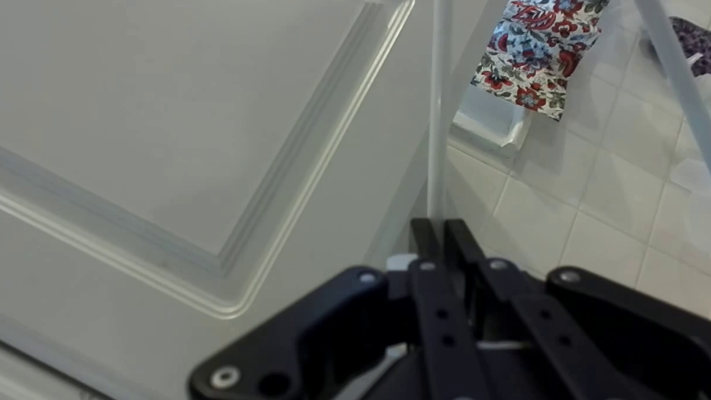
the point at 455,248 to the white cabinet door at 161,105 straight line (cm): 21.2
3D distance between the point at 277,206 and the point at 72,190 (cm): 11.7
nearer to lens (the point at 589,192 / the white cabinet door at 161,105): white cabinet door at 161,105
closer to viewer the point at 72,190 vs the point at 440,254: point at 440,254
